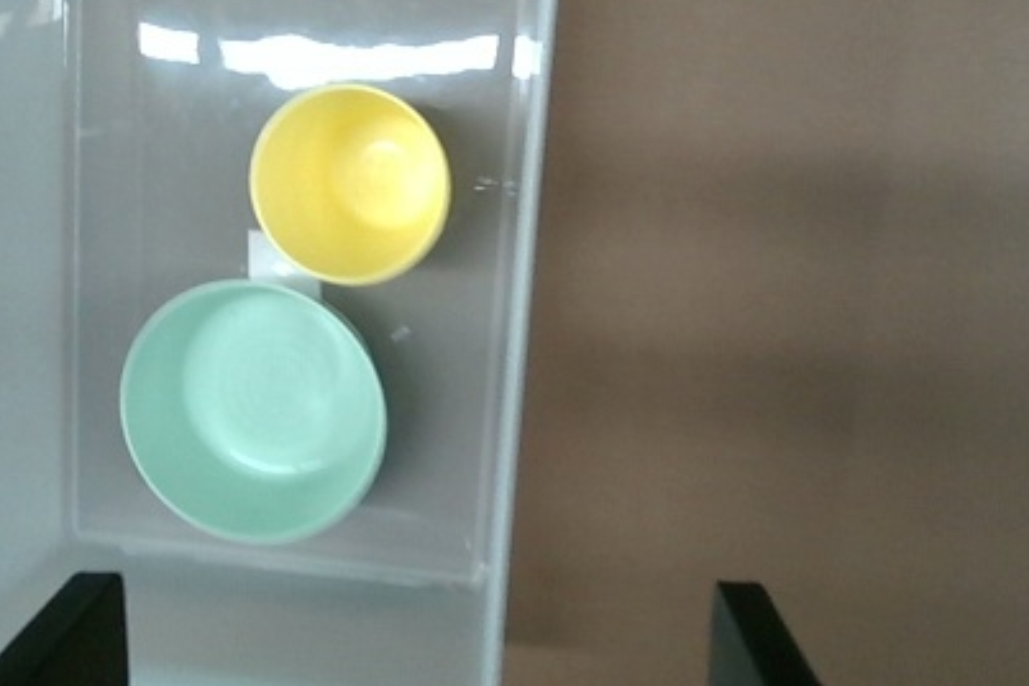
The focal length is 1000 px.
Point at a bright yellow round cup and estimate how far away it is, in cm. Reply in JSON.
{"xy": [349, 167], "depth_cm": 46.0}
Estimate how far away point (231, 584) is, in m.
0.49
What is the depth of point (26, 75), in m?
0.45
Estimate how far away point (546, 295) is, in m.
0.47
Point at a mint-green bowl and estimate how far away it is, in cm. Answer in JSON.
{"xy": [252, 398], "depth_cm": 48.7}
